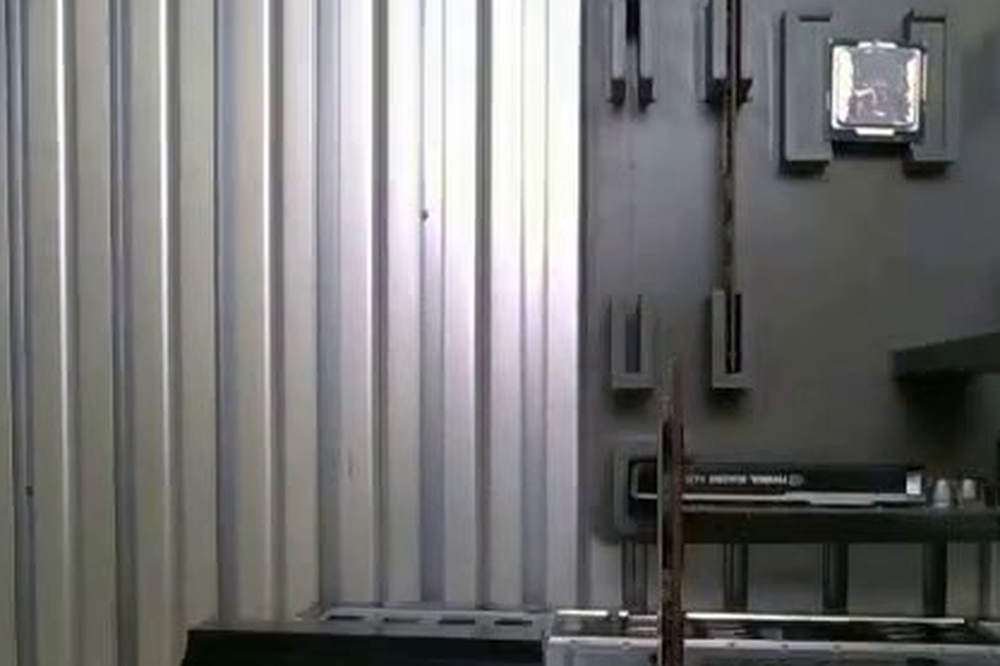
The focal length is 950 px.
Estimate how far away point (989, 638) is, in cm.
33.6
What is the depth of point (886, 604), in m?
0.370
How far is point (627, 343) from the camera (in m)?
0.347
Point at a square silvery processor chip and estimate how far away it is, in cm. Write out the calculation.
Location: (874, 75)
Edges: (876, 41), (876, 137)
Apparent size = 137 − 41 = 96 px
True size ≈ 3.4 cm
Distance from the camera = focal length × true size / apparent size = 950 × 3.4 / 96 = 33.6 cm
